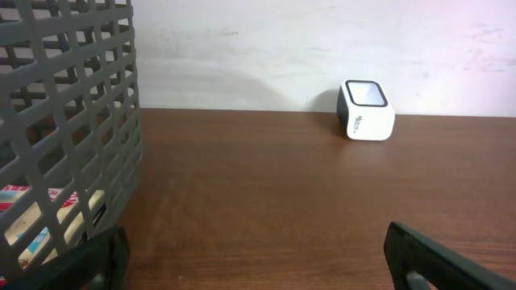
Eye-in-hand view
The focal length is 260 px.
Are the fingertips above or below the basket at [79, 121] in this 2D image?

below

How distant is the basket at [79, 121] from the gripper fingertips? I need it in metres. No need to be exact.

0.17 metres

